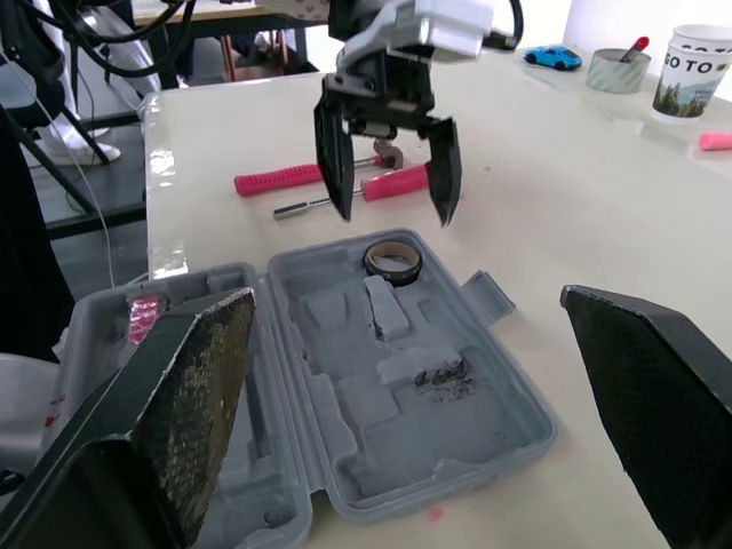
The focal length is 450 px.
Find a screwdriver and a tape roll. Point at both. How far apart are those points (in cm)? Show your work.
Screwdriver: pixel (403, 182), depth: about 42.2 cm
Tape roll: pixel (400, 271), depth: about 32.1 cm
Offset across the image: about 8.6 cm
Depth offset = 42.2 - 32.1 = 10.1 cm
Total distance = sqrt(offset across the image^2 + depth offset^2) = sqrt(8.6^2 + 10.1^2) = 13.3 cm
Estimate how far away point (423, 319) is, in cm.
29.5
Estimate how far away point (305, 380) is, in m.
0.253
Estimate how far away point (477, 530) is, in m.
0.203
